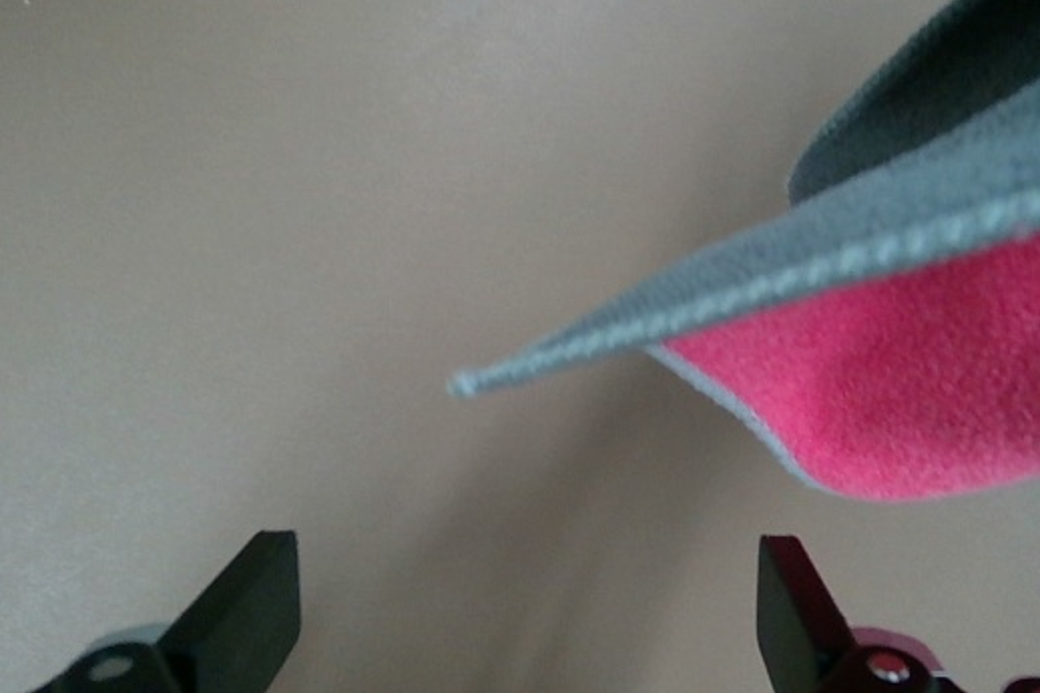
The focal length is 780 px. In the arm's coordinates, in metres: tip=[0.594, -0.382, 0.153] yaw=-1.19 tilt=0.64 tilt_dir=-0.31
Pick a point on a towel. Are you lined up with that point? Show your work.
Towel: pixel (1016, 350)
Going straight down, the gripper lands at: (380, 567)
Offset right in the picture ≈ 0.069 m
Offset up in the picture ≈ 0.033 m
Picture right, in the arm's axes = (cos(yaw), sin(yaw)) = (cos(-1.19), sin(-1.19)) = (0.372, -0.928)
Picture up, in the arm's axes = (-sin(yaw), cos(yaw)) = (0.928, 0.372)
Move = offset right * picture right + offset up * picture up = 0.069 * (0.372, -0.928) + 0.033 * (0.928, 0.372) = (0.056, -0.052) m
Target = tip + move = (0.594, -0.382) + (0.056, -0.052) = (0.650, -0.434) m
Length of the move = sqrt(0.056^2 + (-0.052)^2) = 0.076 m
Lined up (within 0.02 m)? 0.076 >= 0.02, so no
